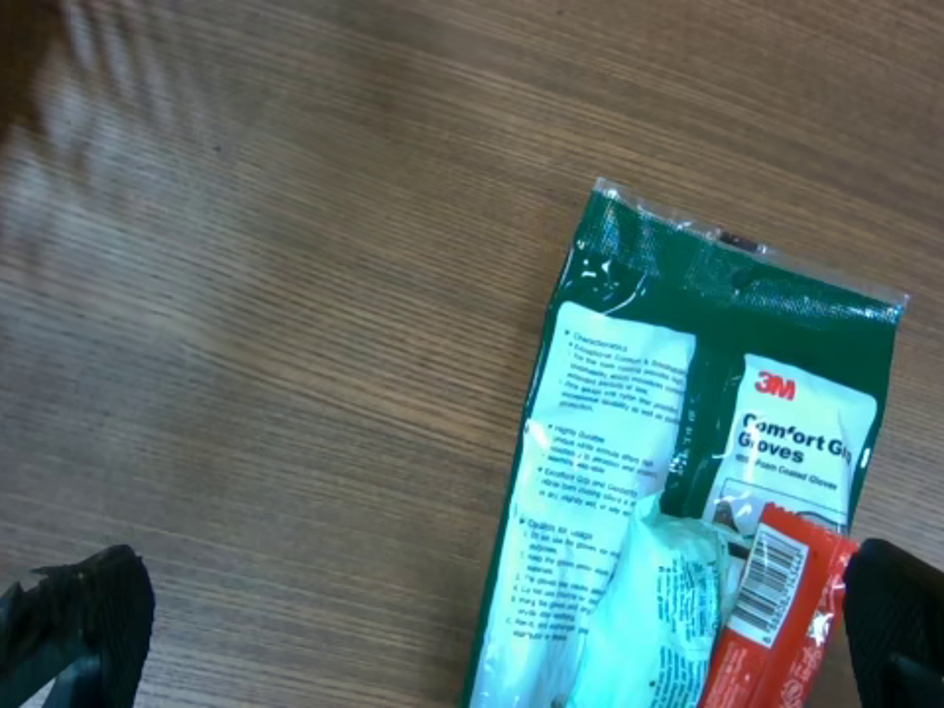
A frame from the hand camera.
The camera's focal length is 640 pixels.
Input: Q: lateral offset of the red tube-like pack from the end effector's fingertips. [centimetres] Reply in plain English.
Output: I need to move sideways to line up with the red tube-like pack, and the move is 8.2 cm right.
Input: How far do the fingertips need to slide left or right to match up with the green packet? [centimetres] Reply in plain English.
Output: Measured sideways from the fingers, the position of the green packet is 6.9 cm right.
Input: After a 9.2 cm push forward along its pointing axis, is the end effector still shy of the red tube-like pack?
Output: No
